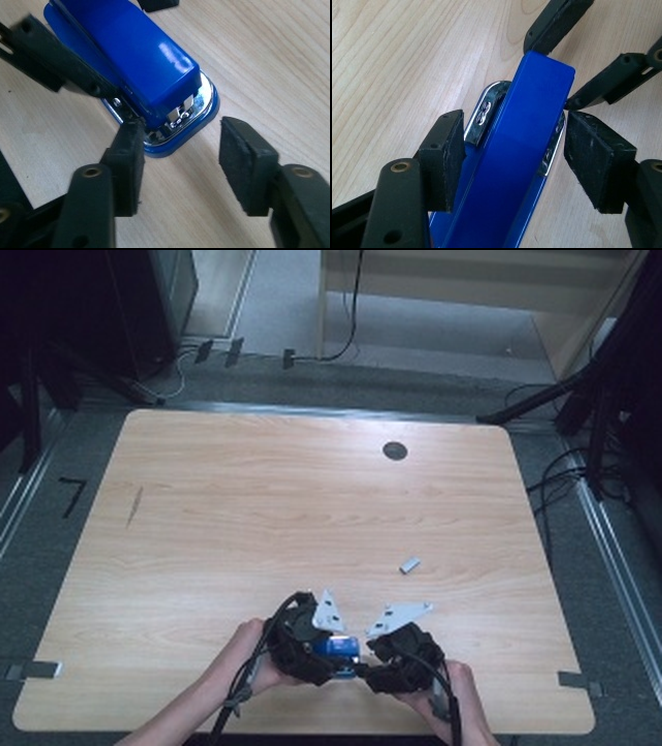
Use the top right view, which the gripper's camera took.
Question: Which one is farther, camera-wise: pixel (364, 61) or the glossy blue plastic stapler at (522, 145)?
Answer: pixel (364, 61)

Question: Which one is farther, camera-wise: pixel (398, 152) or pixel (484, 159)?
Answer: pixel (398, 152)

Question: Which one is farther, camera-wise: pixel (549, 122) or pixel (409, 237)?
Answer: pixel (549, 122)

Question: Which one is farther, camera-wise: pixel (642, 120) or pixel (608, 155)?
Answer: pixel (642, 120)

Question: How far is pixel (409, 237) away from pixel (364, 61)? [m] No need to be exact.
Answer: 0.15

